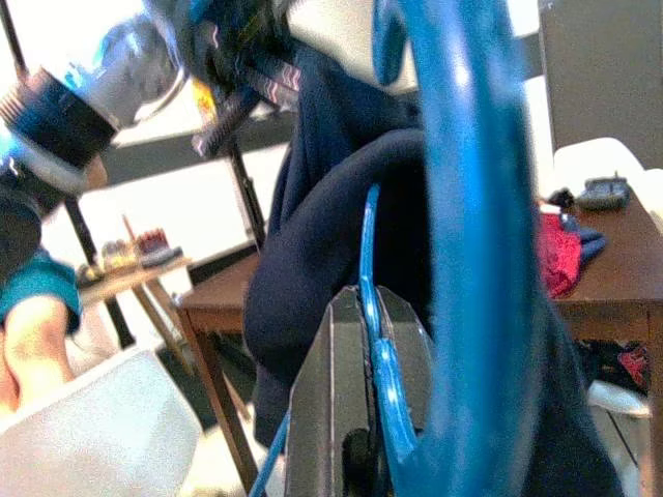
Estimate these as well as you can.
(1) So how far away from us is the spot at (376, 362) in this picture?
Solution: ~72mm
(2) Estimate the distance from the camera to the spot at (369, 343).
Solution: ~79mm
(3) What is the depth value of the spot at (581, 302)?
Solution: ~552mm
(4) What's the 3D distance the spot at (581, 302) to the spot at (58, 158)?
Solution: ~607mm
